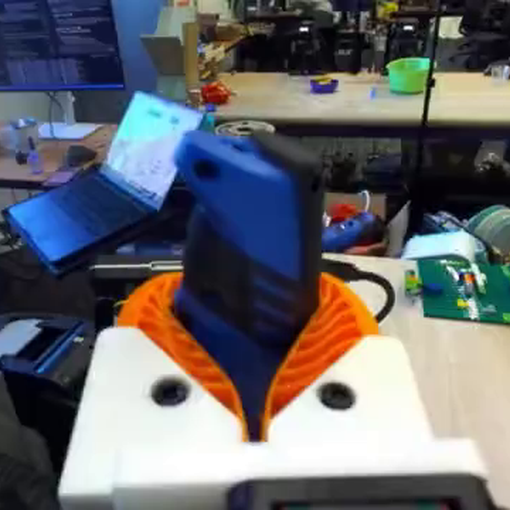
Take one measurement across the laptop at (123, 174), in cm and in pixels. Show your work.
Real span ≈ 43.5 cm
Edges: (36, 253), (194, 110)
Span in the image = √((194 - 36)² + (253 - 110)²) = 213 px
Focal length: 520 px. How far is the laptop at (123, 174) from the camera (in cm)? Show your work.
Distance = focal length · real span / span in the image = 520 · 43.5 / 213 = 106.2 cm
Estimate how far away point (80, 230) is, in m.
1.04
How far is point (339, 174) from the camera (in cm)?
360.9
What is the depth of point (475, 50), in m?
5.88
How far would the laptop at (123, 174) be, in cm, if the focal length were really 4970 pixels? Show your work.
Distance = focal length · real span / span in the image = 4970 · 43.5 / 213 = 1015.0 cm
